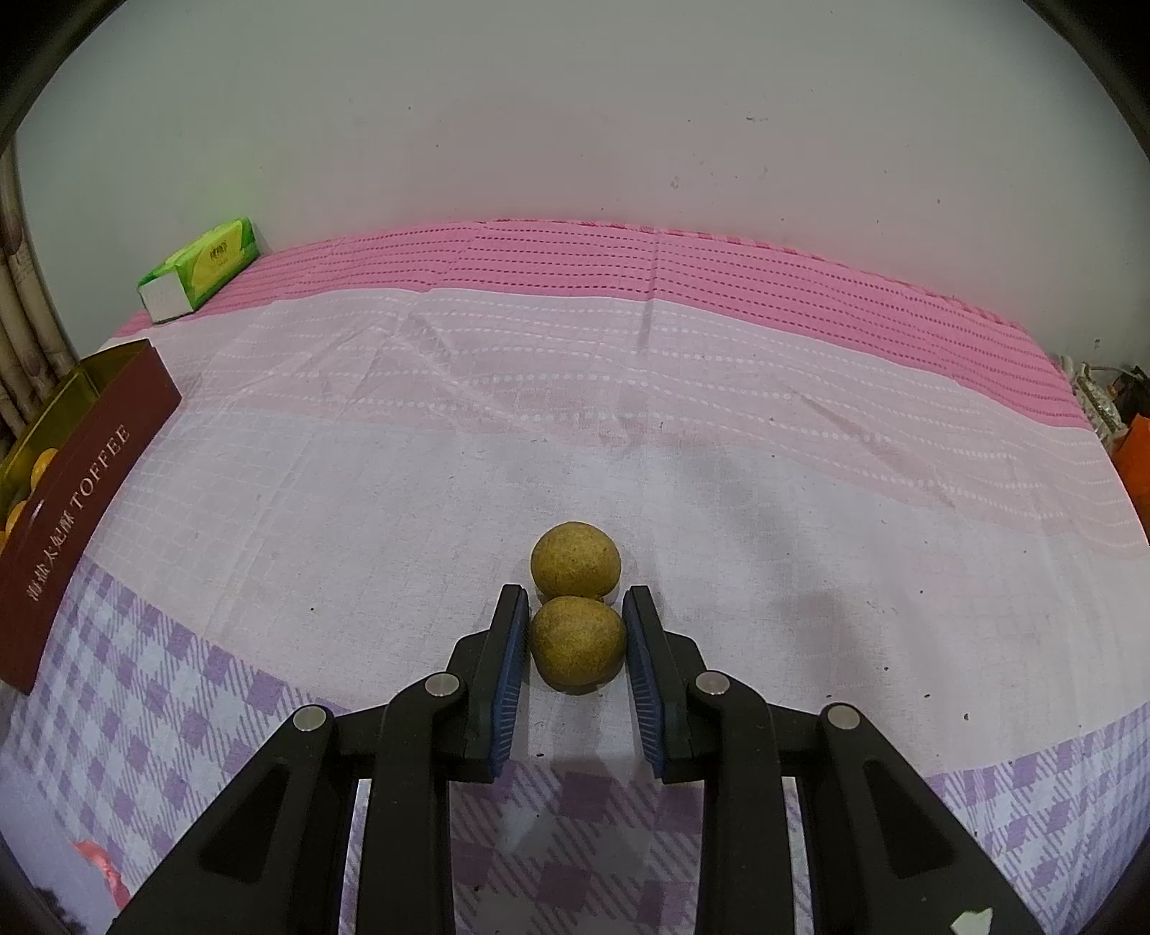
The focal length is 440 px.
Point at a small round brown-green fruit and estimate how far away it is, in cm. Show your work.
Location: (576, 557)
Opposite edges: (530, 560), (619, 560)
Span in the image = 619 - 530 = 89 px
Physical span ≈ 2.5 cm
Distance from the camera = focal length · physical span / span in the image = 440 · 2.5 / 89 = 12.4 cm
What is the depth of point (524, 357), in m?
0.208
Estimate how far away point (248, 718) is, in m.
0.097
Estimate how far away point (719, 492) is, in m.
0.154
